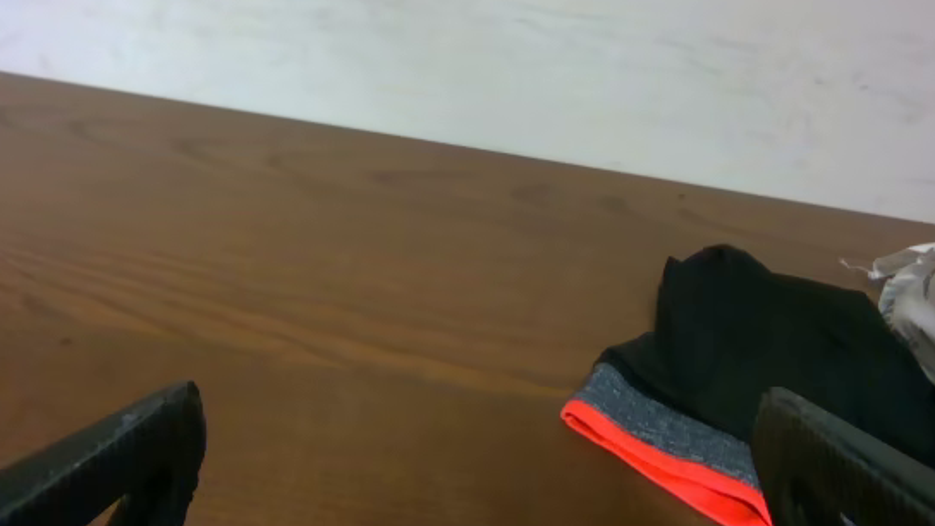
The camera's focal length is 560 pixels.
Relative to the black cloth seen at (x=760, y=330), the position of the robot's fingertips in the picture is lower.
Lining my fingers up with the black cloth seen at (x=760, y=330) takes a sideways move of 7.1 in right.
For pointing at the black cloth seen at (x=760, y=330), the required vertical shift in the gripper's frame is down.
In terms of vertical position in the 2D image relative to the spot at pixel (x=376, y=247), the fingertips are further down.
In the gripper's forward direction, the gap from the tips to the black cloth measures 9.0 in.
